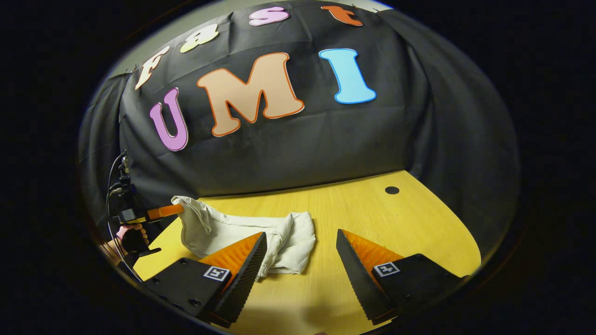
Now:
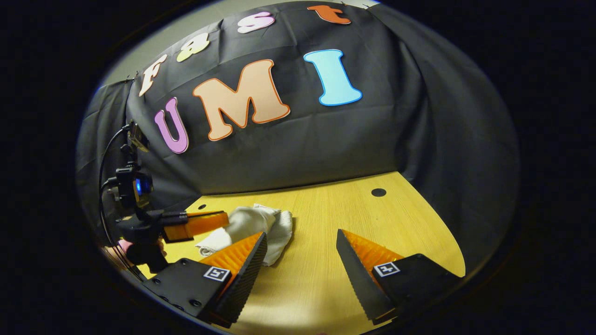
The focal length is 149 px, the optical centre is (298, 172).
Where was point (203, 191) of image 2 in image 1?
[201, 193]
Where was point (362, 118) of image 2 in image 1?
[375, 118]
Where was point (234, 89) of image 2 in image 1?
[245, 81]
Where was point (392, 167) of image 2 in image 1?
[400, 166]
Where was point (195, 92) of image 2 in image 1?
[200, 82]
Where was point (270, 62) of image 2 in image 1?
[285, 55]
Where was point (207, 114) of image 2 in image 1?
[212, 107]
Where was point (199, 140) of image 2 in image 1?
[201, 136]
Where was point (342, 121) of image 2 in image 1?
[357, 119]
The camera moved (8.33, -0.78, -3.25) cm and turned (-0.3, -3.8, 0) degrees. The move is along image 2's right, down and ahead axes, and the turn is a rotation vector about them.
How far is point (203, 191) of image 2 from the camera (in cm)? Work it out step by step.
Same point in image 1: (201, 193)
Lens distortion: too large to triangulate
Depth by eye ~ 72.7 cm
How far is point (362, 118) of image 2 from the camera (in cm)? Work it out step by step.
Same point in image 1: (375, 118)
Lens distortion: too large to triangulate
Depth by eye ~ 47.9 cm
